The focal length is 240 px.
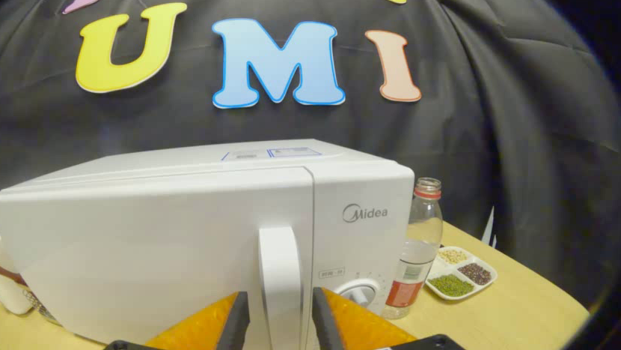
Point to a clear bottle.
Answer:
[417,242]

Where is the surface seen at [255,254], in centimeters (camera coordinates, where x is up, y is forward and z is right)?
(-6.0, 14.6, -3.5)

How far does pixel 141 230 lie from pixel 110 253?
4.4 centimetres

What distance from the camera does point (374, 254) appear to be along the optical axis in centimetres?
17.1

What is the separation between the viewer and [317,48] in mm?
606

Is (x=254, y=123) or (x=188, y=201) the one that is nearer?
(x=188, y=201)

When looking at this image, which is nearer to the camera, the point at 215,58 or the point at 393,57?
the point at 215,58

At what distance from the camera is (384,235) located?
0.552 ft

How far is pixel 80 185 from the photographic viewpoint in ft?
0.38

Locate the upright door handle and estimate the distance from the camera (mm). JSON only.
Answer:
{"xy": [280, 273], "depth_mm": 122}

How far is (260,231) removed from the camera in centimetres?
14.1

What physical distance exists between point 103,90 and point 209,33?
13.56 inches

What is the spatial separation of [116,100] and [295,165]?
0.61 m

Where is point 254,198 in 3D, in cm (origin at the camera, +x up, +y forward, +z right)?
(-1.6, 13.7, -3.3)

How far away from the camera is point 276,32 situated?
0.57m

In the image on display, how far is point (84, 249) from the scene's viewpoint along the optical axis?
0.368 ft

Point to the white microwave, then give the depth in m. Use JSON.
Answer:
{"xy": [158, 249], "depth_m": 0.128}

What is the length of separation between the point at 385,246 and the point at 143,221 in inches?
6.88

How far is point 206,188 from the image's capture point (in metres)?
0.13

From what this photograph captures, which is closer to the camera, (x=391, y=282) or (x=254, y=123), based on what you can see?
(x=391, y=282)
